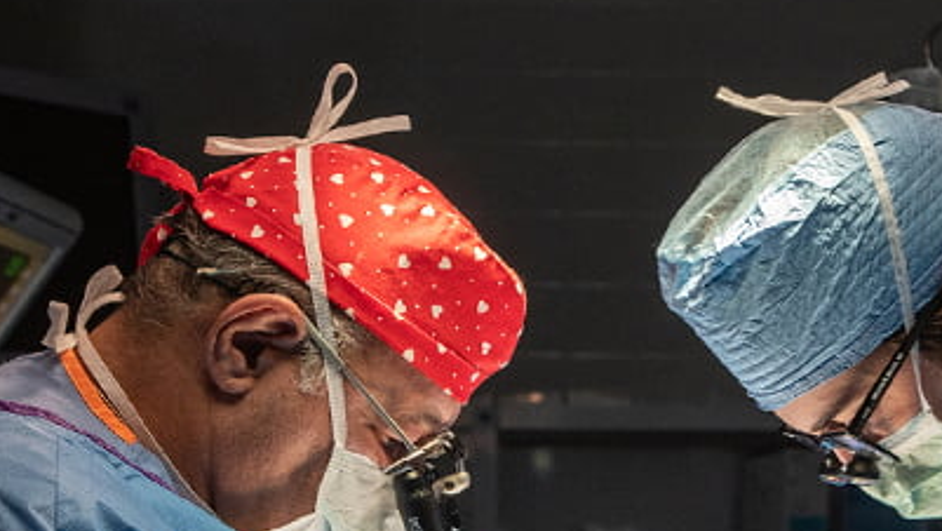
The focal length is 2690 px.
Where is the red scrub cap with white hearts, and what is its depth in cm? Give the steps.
Position in the image: (360, 238)
Edges: (135, 149), (520, 337)
Apparent size = sqrt((520 - 135)**2 + (337 - 149)**2) = 428 px
Actual size ~ 27.1 cm
Distance from the camera = focal length * actual size / apparent size = 2690 * 27.1 / 428 = 170.3 cm
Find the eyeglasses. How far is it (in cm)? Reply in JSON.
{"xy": [414, 468], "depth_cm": 173.5}
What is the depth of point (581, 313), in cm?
353.8
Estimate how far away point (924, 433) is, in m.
1.80
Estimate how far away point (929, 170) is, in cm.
176.8
